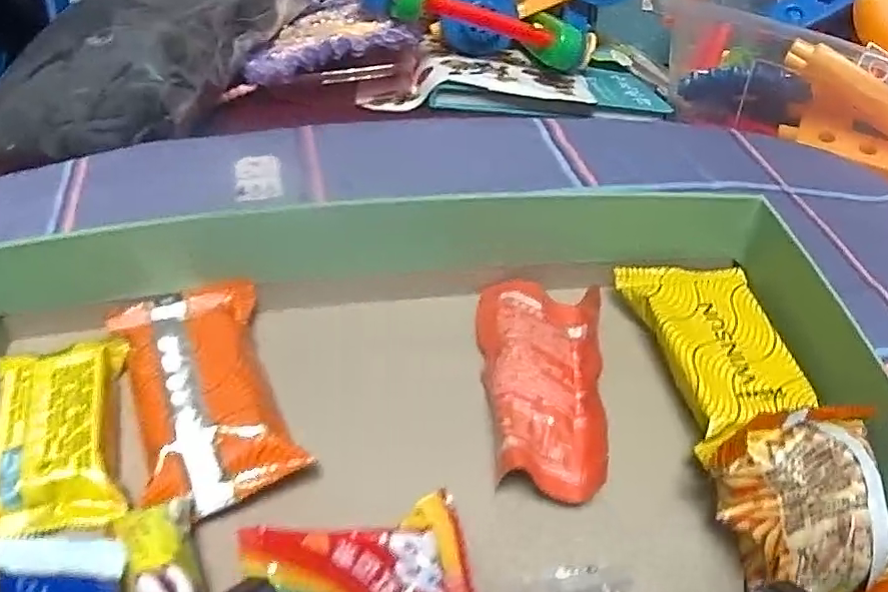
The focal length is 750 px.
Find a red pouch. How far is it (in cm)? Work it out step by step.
Location: (543, 388)
Endpoints: (485, 395), (600, 389)
Size in the image = sqrt((600 - 485)^2 + (395 - 389)^2) = 115 px
True size ≈ 4.8 cm
Distance from the camera = focal length * true size / size in the image = 750 * 4.8 / 115 = 31.3 cm
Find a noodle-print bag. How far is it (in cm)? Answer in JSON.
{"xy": [804, 509], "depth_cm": 23.7}
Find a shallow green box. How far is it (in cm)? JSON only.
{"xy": [408, 227], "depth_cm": 31.4}
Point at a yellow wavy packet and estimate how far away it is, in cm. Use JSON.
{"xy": [723, 355], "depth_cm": 31.1}
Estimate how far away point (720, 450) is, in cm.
26.5
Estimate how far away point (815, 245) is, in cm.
43.0
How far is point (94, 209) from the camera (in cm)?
37.2
